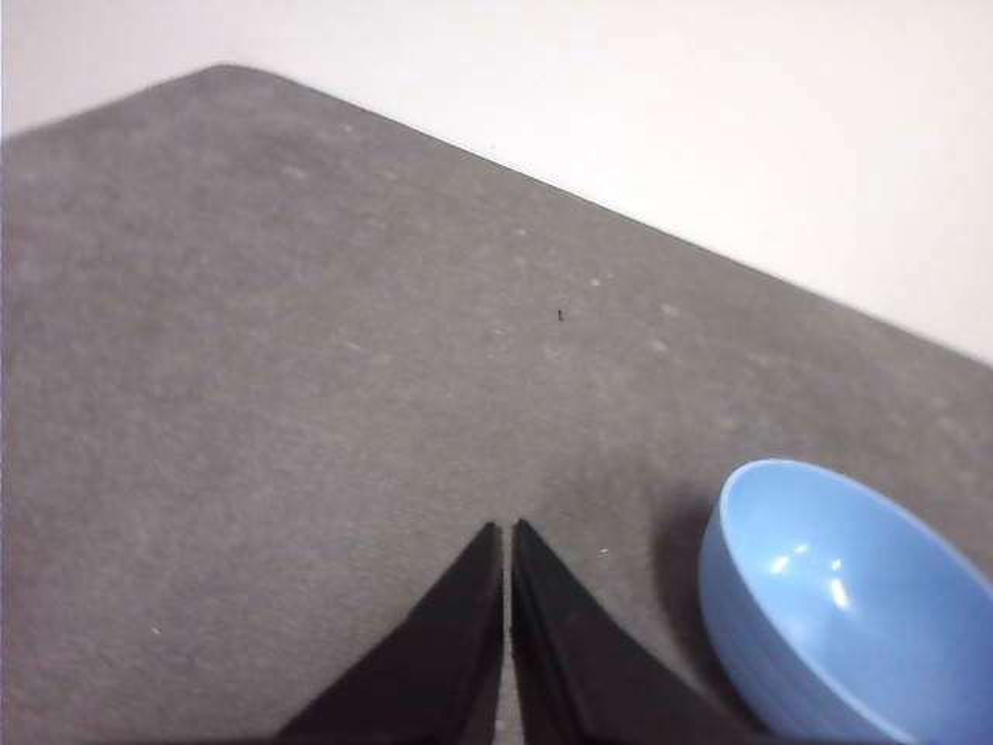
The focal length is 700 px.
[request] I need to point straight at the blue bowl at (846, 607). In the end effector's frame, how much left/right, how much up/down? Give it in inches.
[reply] right: 5.9 / down: 5.4
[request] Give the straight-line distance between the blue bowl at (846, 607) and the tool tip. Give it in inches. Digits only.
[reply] 10.0
